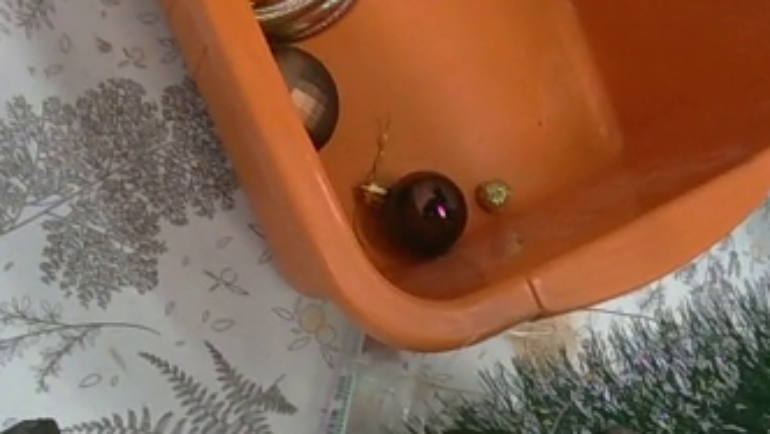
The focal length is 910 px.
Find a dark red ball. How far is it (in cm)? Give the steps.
Pixel: (423, 207)
Edge pixels: (394, 183), (453, 242)
Size in pixels = √((453 − 394)² + (242 − 183)²) = 83 px
Real size ≈ 3.6 cm
Distance from the camera = focal length × real size ÷ size in pixels = 910 × 3.6 ÷ 83 = 39.5 cm
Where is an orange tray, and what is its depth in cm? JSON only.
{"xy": [601, 52], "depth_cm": 47.4}
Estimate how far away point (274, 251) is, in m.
0.387
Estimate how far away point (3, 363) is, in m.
0.340
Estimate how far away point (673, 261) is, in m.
0.348
